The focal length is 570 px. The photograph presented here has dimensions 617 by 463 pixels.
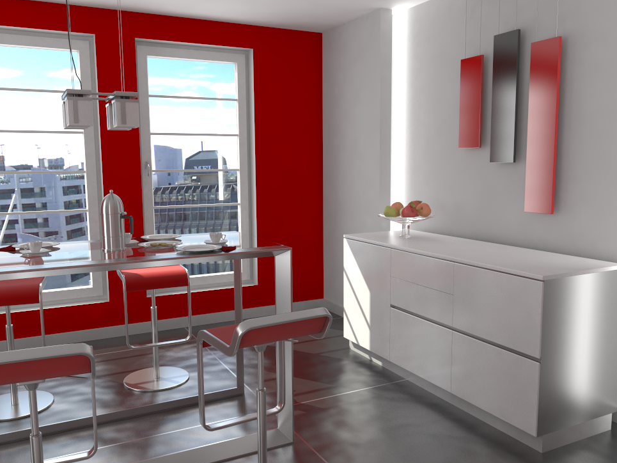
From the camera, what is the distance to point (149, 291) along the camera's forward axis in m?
4.90

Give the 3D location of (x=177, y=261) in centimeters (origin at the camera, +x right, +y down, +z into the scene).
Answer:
(-58, 13, 253)

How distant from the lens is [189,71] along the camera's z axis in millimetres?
4862

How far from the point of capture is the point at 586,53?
310 cm

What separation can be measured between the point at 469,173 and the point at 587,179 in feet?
3.03

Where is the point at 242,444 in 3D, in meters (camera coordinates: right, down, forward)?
(-0.32, 1.05, 2.79)

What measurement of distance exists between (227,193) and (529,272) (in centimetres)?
307

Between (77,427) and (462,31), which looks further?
(462,31)

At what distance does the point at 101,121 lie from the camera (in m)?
4.47

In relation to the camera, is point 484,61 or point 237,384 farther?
point 484,61

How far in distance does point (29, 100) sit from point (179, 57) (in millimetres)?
1227

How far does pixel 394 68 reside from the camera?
183 inches

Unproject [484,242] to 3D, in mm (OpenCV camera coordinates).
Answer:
(1154, 74, 3711)

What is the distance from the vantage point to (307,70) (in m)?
5.23

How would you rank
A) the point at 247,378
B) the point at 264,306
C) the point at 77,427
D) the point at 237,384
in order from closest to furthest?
the point at 77,427 < the point at 237,384 < the point at 247,378 < the point at 264,306

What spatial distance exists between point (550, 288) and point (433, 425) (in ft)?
3.23

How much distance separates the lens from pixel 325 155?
5.35 metres

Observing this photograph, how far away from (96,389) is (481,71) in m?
3.21

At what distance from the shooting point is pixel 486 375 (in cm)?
297

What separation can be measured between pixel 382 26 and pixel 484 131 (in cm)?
128

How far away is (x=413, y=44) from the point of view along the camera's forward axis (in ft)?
14.5

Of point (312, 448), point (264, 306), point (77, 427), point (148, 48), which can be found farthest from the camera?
point (264, 306)
